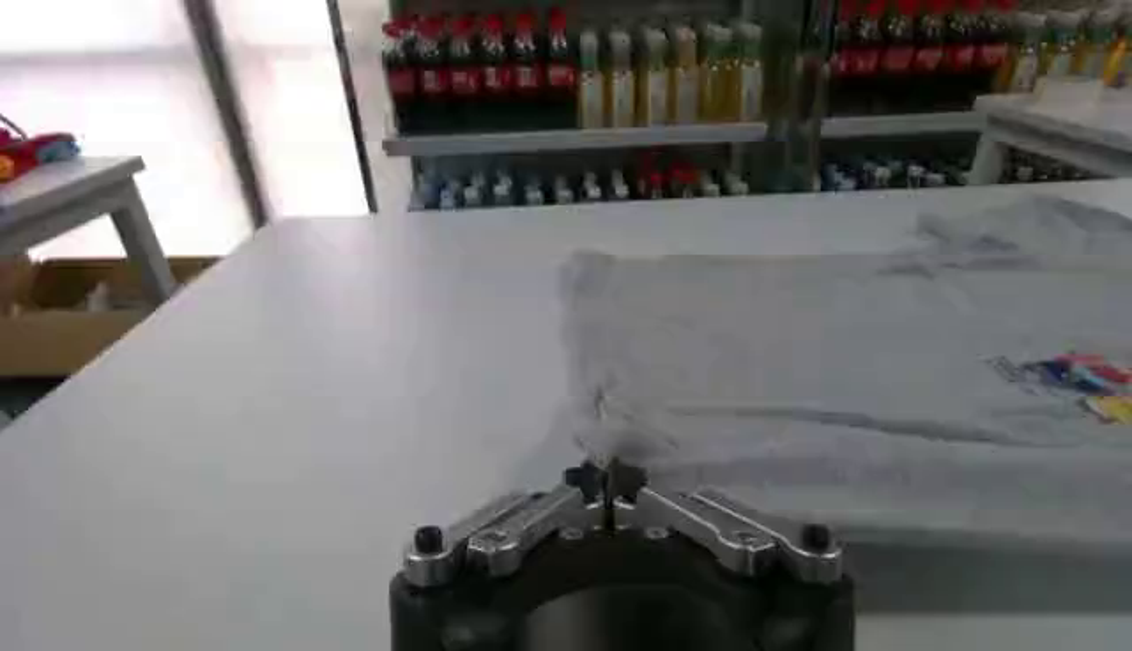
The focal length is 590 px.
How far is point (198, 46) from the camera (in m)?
1.809
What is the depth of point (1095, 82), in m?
1.061
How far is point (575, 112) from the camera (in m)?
1.367
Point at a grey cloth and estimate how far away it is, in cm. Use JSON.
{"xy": [826, 382], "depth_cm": 34.9}
